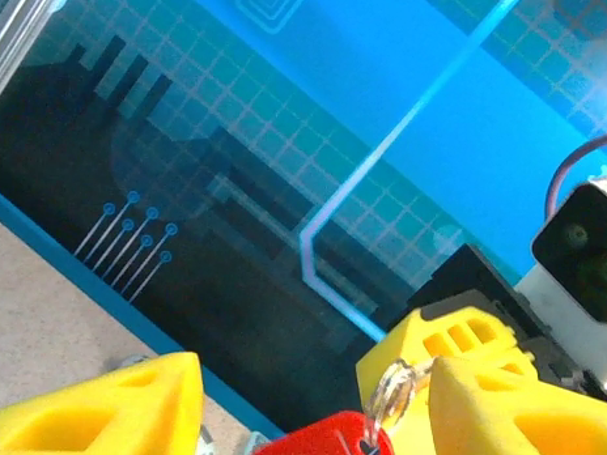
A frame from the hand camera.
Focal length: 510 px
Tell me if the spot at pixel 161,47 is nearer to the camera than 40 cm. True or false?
False.

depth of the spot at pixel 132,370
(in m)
About 0.085 m.

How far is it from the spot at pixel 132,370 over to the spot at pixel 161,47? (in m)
About 0.688 m.

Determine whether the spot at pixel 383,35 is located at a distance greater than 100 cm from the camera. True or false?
False.

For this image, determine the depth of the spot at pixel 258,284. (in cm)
About 75.1 cm.

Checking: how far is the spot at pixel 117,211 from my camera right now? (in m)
About 0.757 m.

